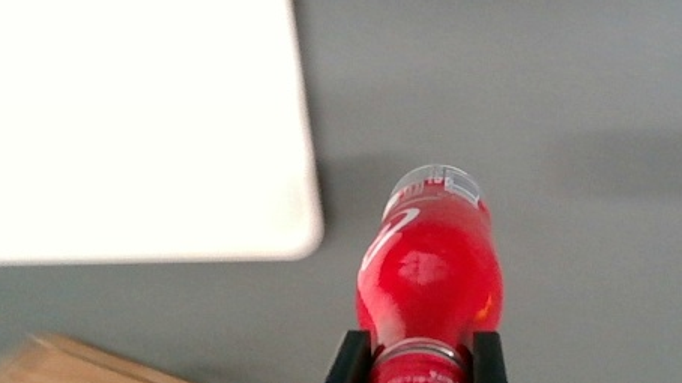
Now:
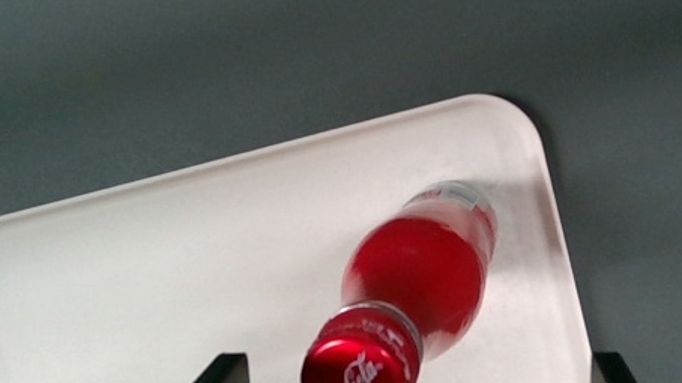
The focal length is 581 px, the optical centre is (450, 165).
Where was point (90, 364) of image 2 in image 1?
out of view
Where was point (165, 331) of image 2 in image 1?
out of view
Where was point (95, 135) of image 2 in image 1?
out of view
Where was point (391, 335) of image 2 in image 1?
moved
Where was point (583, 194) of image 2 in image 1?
[305, 6]
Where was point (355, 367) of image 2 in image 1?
moved
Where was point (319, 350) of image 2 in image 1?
moved
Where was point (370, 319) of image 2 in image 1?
moved
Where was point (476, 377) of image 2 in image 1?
[219, 123]
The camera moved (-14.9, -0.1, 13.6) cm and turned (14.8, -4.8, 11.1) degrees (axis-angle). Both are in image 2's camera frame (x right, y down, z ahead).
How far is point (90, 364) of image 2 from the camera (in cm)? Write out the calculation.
In image 1: out of view, so can't triangulate
Estimated depth: about 33.8 cm
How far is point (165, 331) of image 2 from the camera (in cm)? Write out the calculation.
In image 1: out of view, so can't triangulate
Estimated depth: about 33.1 cm
